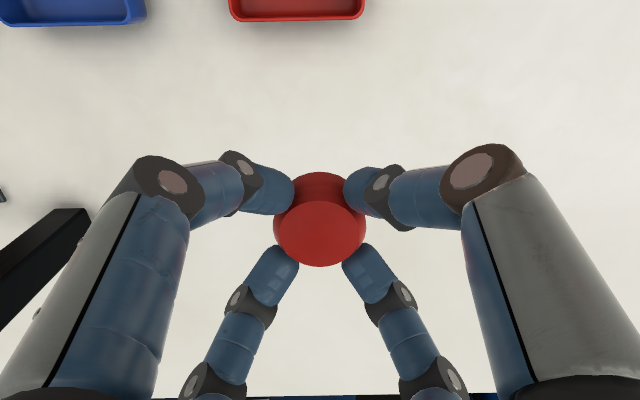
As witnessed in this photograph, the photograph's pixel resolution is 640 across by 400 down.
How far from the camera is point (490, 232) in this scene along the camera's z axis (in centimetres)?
7.2

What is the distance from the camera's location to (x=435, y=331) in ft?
1.720

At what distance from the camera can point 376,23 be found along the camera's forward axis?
303 millimetres

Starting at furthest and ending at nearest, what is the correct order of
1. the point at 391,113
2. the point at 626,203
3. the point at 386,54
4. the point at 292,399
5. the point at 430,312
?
the point at 292,399, the point at 430,312, the point at 626,203, the point at 391,113, the point at 386,54

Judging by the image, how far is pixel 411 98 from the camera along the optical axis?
1.108ft

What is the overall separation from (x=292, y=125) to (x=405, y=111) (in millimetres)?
120

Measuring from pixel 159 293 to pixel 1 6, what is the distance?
0.353m

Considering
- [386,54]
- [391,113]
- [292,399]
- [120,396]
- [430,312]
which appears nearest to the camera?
[120,396]

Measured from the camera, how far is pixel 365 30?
0.306m

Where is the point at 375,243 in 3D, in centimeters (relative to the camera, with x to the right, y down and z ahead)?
(7.3, 5.7, 43.3)

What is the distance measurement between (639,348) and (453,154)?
0.345 m

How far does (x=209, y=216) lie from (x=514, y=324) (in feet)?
0.287

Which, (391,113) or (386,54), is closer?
(386,54)

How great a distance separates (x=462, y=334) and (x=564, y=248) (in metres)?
0.541

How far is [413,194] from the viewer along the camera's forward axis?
109 mm

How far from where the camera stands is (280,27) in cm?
30.4

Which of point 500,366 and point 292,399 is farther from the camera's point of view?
point 292,399

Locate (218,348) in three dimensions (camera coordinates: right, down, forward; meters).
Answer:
(-0.046, 0.067, 0.148)

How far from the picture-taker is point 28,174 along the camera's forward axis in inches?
14.93

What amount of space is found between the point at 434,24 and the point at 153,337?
33.6 cm

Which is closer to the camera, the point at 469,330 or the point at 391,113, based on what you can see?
the point at 391,113

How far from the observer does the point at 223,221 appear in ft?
1.359

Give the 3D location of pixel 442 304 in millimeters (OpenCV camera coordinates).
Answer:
(184, 157, 493)
